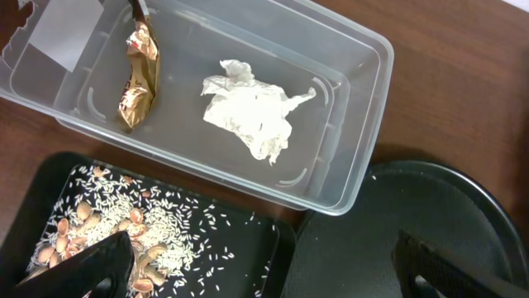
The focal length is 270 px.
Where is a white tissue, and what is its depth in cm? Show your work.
Position in the image: (249, 108)
Opposite edges: (204, 80), (291, 127)
Size in pixels = sqrt((291 - 204)^2 + (127 - 80)^2) = 99 px
Physical size: about 11.2 cm
Distance from the camera = focal length * physical size / size in pixels = 270 * 11.2 / 99 = 30.5 cm
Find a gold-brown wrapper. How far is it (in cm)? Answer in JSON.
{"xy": [136, 103], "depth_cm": 28.9}
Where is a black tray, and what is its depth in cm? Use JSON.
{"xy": [259, 239], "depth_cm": 32.7}
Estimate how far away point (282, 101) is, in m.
0.305
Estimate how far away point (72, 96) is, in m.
0.304
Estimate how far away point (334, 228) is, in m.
0.345
